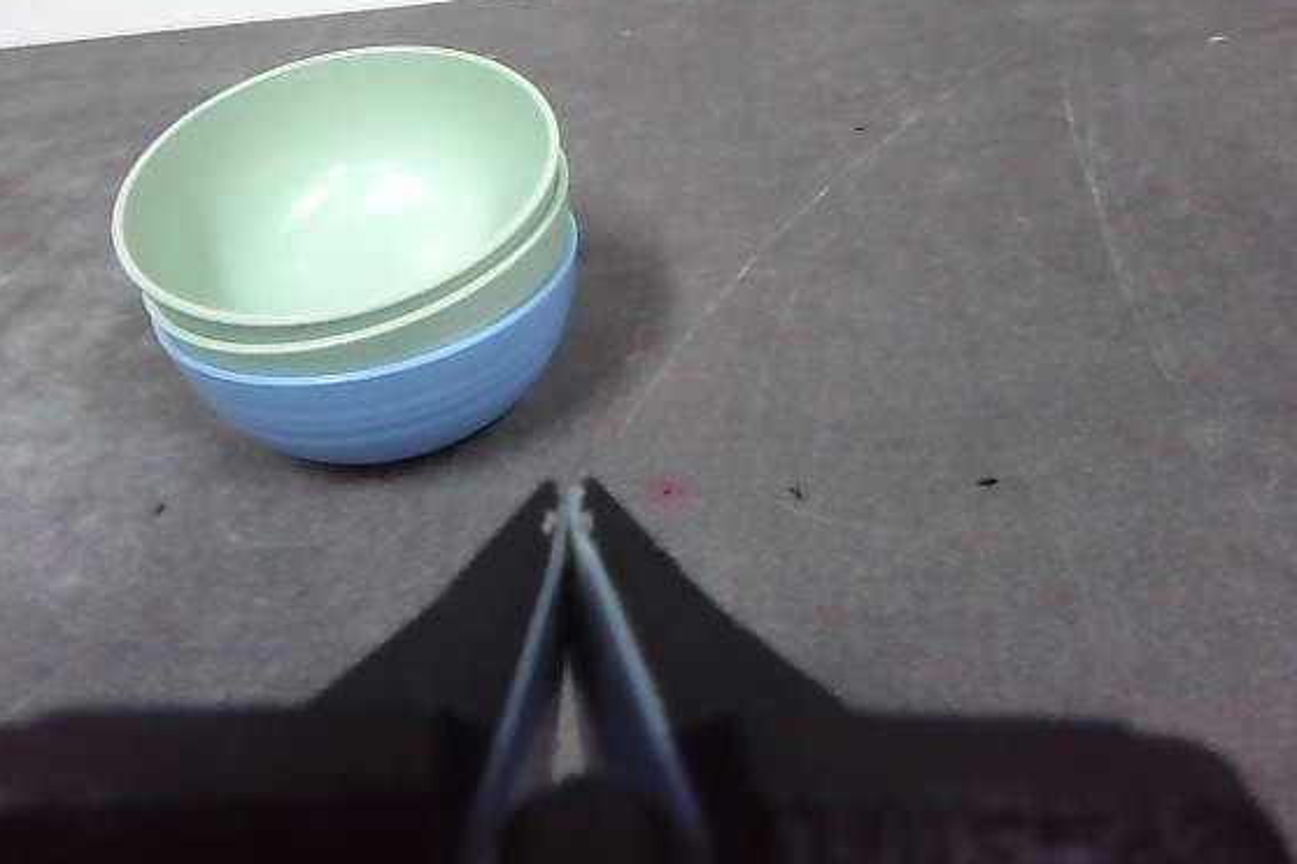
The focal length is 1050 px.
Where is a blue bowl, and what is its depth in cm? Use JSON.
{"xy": [383, 413], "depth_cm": 29.3}
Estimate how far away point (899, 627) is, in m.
0.260
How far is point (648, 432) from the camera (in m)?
0.334
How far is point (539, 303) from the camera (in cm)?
30.5
